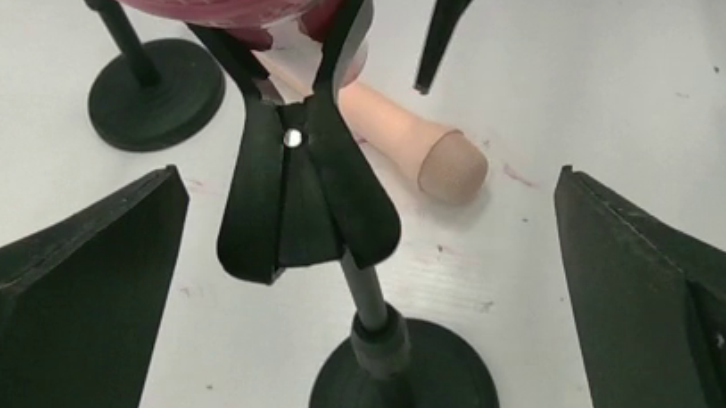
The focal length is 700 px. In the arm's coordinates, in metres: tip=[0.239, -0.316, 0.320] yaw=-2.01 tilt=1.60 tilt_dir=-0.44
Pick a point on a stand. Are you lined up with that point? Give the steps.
Stand: at (293, 186)
Going straight down, the gripper lands at: (371, 202)
Offset right in the image ≈ -0.016 m
Offset up in the image ≈ 0.000 m
Image right, in the arm's axes = (cos(yaw), sin(yaw)) = (cos(-2.01), sin(-2.01)) = (-0.425, -0.905)
Image up, in the arm's axes = (-sin(yaw), cos(yaw)) = (0.905, -0.425)
Move = offset right × image right + offset up × image up = -0.016 × (-0.425, -0.905) + 0.000 × (0.905, -0.425) = (0.007, 0.014) m
Target = tip + move = (0.239, -0.316) + (0.007, 0.014) = (0.246, -0.302) m
Length of the move = √(0.007² + 0.014²) = 0.016 m
Lined up (within 0.02 m)? 0.016 < 0.02, so yes
